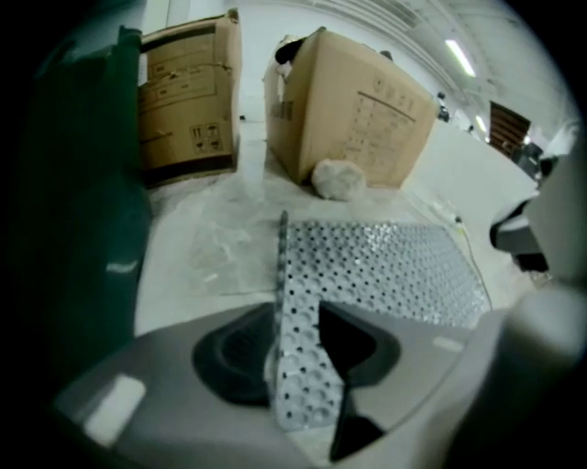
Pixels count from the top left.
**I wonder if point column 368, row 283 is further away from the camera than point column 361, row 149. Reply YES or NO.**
NO

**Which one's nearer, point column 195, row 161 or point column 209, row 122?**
point column 209, row 122

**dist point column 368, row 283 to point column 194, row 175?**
about 0.611 meters

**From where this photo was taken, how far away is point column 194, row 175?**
about 0.415 meters

